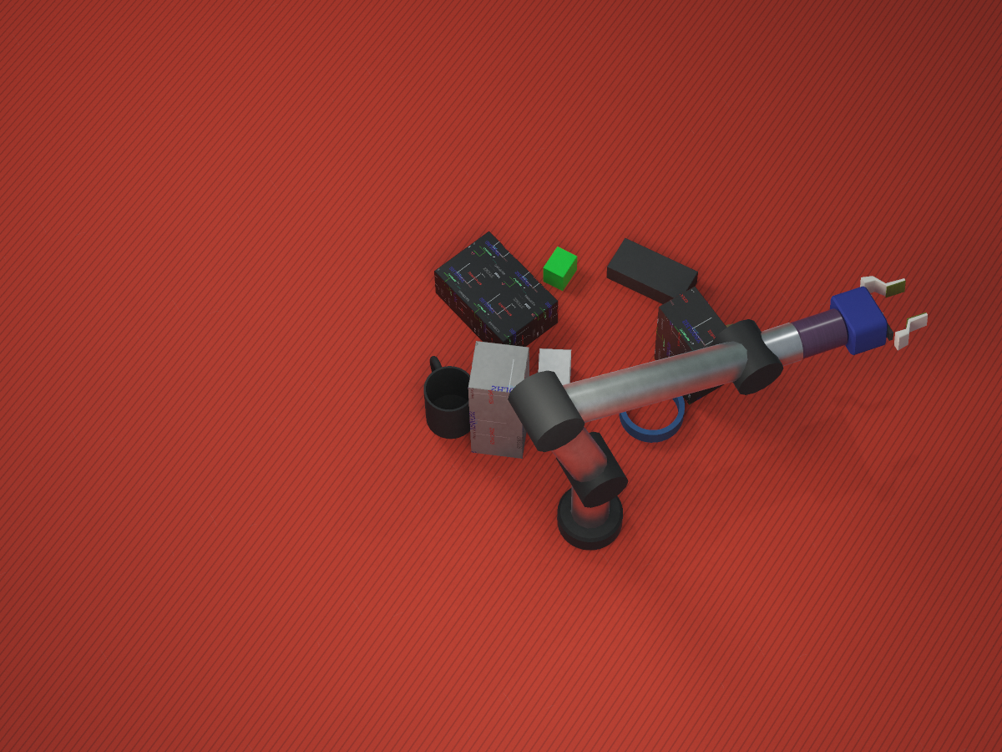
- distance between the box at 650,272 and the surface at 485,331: 0.26 meters
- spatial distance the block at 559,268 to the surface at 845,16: 0.65 meters
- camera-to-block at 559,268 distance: 3.61 meters
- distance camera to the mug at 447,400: 3.55 meters
